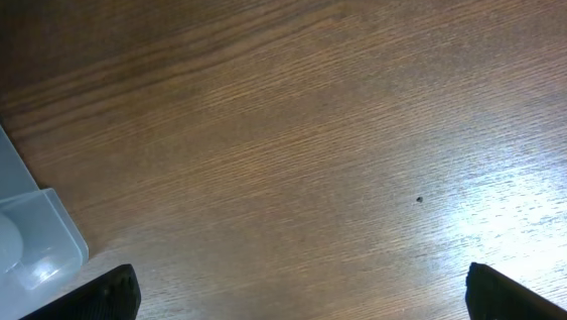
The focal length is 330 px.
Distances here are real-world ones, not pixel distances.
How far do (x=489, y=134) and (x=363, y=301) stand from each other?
16.8 cm

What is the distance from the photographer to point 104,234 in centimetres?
28.4

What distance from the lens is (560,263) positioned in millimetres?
251

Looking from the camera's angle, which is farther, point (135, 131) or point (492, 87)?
point (135, 131)

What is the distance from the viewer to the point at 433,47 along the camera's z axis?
0.754 ft

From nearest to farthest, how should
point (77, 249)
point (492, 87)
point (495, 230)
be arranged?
point (492, 87), point (495, 230), point (77, 249)

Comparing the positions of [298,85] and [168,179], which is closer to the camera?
[298,85]

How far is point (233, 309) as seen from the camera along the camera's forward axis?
287 mm

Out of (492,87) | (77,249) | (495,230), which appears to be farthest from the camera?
(77,249)

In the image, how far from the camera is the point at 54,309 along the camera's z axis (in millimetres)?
71

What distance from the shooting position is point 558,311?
0.064 meters

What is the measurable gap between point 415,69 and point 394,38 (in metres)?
0.027

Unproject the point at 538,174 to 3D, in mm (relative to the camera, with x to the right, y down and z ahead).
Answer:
(194, 11, 240)

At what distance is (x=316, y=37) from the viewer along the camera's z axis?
236mm

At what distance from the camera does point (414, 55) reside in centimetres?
23.2

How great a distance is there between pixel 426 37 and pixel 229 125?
0.158 m

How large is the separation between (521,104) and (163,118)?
269 millimetres

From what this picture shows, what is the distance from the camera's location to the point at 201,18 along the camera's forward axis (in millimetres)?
241

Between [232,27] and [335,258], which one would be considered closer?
[232,27]

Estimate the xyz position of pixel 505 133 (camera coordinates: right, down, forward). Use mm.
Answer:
(165, -20, 236)

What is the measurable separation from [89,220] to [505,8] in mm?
361

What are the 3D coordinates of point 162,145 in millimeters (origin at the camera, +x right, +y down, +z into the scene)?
(-96, -11, 263)

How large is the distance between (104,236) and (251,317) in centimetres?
14.5
